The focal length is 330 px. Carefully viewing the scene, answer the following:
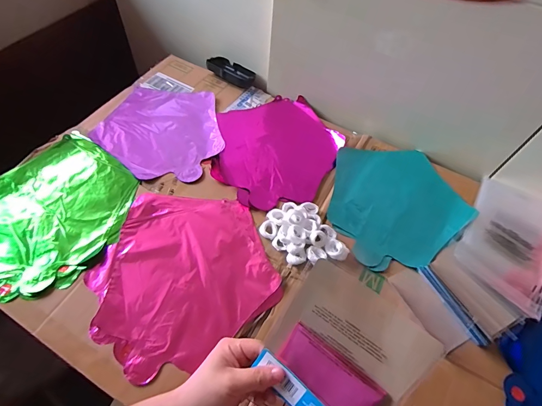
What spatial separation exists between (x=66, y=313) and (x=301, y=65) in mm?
576

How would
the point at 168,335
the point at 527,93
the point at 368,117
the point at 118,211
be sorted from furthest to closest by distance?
the point at 368,117 > the point at 527,93 > the point at 118,211 > the point at 168,335

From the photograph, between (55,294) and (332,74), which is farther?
(332,74)

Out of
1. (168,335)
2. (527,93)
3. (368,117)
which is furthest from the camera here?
(368,117)

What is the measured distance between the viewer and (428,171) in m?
0.61

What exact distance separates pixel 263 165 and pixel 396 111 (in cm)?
29.1

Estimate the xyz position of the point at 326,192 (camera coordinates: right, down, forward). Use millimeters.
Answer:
(94, -17, 574)

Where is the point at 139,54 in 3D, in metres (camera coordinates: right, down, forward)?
(-0.392, -0.442, 0.971)

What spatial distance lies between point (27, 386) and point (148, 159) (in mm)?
783

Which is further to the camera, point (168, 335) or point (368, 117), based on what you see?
point (368, 117)

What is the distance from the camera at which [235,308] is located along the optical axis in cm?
45.1

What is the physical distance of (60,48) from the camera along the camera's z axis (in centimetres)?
84.2

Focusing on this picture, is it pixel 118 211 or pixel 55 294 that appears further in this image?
pixel 118 211

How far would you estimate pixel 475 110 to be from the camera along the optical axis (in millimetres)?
616

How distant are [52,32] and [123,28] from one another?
177mm

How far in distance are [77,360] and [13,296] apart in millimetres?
131

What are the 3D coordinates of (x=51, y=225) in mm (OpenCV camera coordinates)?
(-344, 35, 506)

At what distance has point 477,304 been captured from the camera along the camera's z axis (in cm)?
47.4

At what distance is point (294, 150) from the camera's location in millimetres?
636

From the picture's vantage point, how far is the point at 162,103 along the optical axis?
67.5 centimetres

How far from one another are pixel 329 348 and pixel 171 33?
102.4cm

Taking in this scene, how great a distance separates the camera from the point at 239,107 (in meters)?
0.68

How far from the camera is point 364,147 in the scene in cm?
65.1
